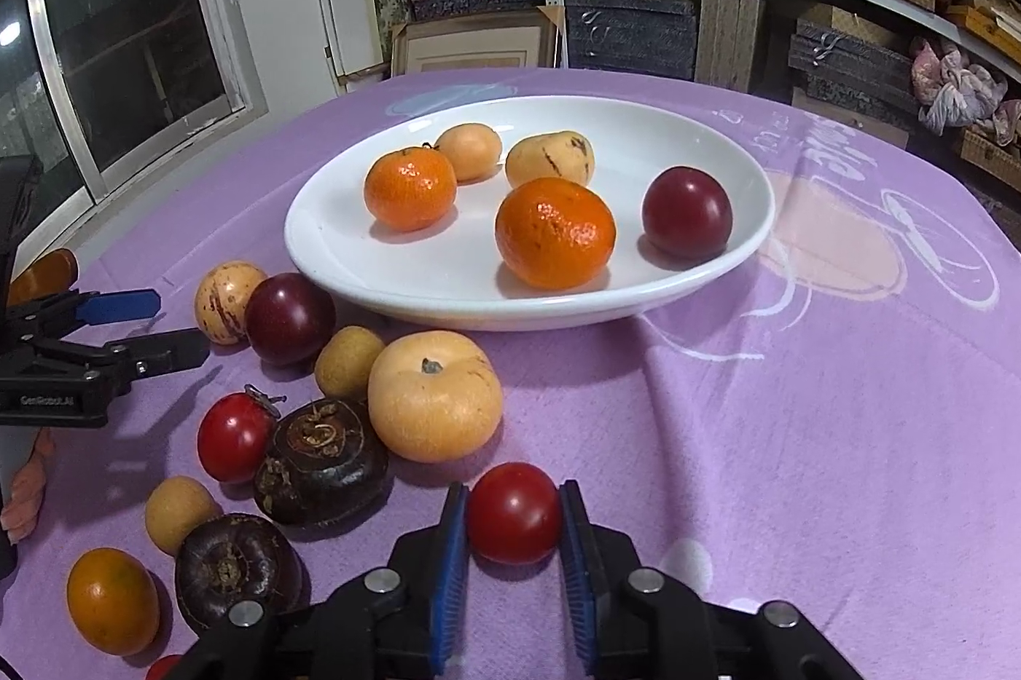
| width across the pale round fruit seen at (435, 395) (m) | 0.041 |
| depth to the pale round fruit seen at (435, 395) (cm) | 12.6 |
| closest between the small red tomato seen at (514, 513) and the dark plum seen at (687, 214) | small red tomato |
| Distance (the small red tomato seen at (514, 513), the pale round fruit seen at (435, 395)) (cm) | 4.1 |
